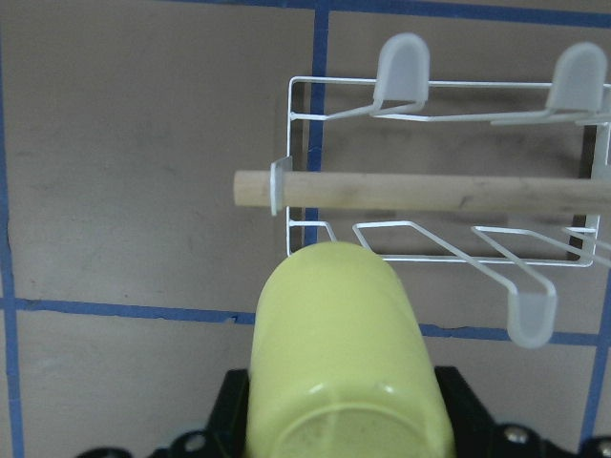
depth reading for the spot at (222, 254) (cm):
34.5
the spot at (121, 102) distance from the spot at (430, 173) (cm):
23.4
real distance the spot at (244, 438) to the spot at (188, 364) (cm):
24.9
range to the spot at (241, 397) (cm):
13.3
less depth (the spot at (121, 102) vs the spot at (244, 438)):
spot at (244, 438)
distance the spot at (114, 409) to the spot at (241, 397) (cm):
29.3
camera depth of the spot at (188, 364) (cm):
36.1
